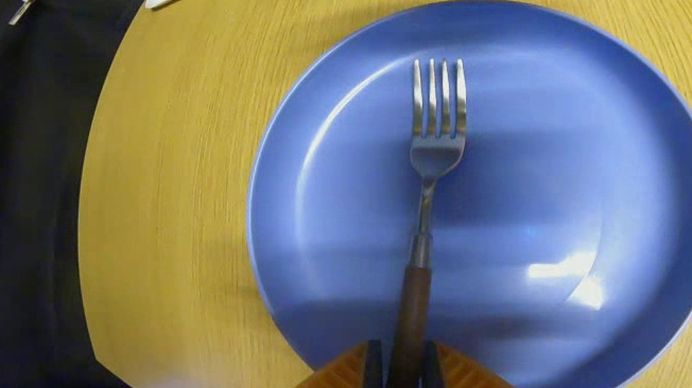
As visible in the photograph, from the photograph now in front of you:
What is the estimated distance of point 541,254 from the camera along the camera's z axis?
122mm

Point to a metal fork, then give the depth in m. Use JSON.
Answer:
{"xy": [431, 139], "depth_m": 0.146}

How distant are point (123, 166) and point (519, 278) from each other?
32.5cm

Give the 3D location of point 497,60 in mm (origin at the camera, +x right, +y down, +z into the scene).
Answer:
(66, -72, 138)

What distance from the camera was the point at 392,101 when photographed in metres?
0.16

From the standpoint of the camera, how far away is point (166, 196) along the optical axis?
0.780ft

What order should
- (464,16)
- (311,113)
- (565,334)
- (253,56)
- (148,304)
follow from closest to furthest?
(565,334)
(464,16)
(311,113)
(253,56)
(148,304)

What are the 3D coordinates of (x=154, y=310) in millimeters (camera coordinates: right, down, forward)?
(-160, 102, 237)

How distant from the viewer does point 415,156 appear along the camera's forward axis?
0.482ft

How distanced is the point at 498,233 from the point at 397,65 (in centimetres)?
10.2

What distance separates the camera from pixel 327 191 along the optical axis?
16.5 centimetres

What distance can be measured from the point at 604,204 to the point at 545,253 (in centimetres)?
3.5

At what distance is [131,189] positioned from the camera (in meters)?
0.27

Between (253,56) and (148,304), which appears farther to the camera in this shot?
(148,304)

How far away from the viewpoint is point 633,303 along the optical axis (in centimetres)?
9.7

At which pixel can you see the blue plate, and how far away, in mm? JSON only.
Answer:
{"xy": [617, 170], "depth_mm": 110}

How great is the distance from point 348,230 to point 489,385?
97mm

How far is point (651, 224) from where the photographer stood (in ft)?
0.33

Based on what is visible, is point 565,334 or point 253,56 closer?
point 565,334
